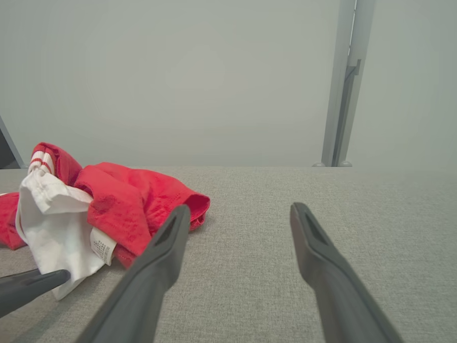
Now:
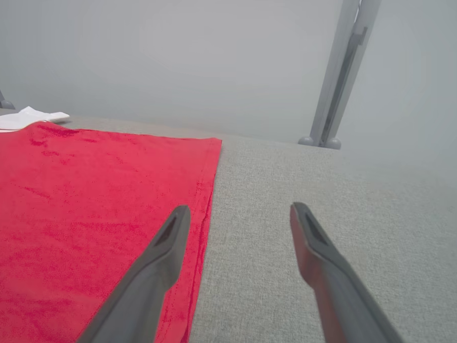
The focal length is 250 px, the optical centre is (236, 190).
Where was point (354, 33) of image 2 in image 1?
[349, 66]
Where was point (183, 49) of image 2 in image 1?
[195, 98]
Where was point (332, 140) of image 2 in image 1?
[342, 163]
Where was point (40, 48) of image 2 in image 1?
[61, 112]
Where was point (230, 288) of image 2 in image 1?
[314, 299]
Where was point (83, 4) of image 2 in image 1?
[102, 69]
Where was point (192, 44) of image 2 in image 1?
[204, 93]
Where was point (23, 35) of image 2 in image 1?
[44, 102]
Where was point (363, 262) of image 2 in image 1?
[430, 260]
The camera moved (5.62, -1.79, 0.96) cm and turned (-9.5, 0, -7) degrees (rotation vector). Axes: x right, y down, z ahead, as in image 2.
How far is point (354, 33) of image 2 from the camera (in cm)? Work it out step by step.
In image 1: (349, 66)
Lens distortion: small
Corrected for the turn = (349, 66) rotated by (9.5, 0, 7) degrees = (379, 26)
Disparity in x = 379 - 354 = 25 px
Pixels from centre = 379 - 236 = 143 px
Depth = (focal length × move right - pixels from centre × move ahead) / disparity = (250 × 5.62 - 143 × 0.96) / 25 = (1405 - 137.28) / 25 = 1267.72 / 25 = 50.7 cm
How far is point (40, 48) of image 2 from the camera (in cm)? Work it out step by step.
In image 1: (61, 112)
Lens distortion: too large to triangulate
Estimated depth ≈ 63.5 cm
